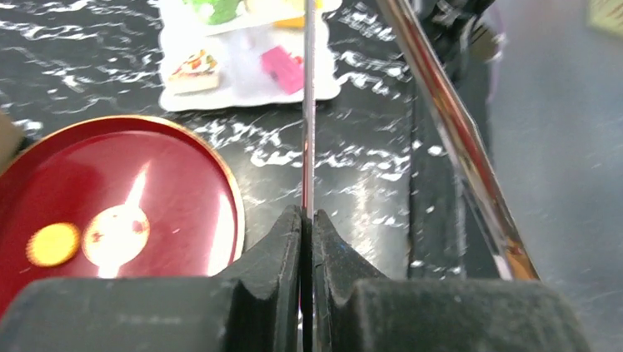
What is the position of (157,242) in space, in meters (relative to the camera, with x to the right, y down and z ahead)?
(-0.184, 0.080, 0.432)

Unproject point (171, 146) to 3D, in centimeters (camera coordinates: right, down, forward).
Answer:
(-18.5, -3.9, 47.6)

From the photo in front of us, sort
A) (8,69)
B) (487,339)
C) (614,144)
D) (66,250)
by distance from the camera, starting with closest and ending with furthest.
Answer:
(487,339) → (66,250) → (8,69) → (614,144)

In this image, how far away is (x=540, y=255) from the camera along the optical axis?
0.480 metres

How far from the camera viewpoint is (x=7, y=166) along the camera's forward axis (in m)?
0.437

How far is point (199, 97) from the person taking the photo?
49.6 cm

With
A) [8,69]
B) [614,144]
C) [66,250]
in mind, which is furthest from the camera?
[614,144]

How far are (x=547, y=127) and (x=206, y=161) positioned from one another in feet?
1.695

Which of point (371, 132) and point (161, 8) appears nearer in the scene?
point (371, 132)

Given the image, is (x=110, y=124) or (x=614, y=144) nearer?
(x=110, y=124)

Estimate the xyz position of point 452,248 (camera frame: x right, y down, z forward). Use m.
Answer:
(0.185, 0.095, 0.470)

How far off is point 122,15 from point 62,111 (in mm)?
179

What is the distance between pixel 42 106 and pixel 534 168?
0.701 meters

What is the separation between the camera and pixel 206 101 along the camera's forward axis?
49.5 centimetres

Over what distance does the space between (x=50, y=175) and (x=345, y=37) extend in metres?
0.461

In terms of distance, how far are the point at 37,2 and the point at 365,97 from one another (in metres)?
0.522

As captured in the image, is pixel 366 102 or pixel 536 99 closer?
pixel 366 102

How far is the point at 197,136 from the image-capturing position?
0.491 metres

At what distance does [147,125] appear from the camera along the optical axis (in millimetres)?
471

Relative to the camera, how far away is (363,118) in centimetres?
52.6

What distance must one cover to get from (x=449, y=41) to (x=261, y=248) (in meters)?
0.592

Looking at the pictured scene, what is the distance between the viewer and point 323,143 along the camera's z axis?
50.6cm

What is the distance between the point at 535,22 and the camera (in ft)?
2.081
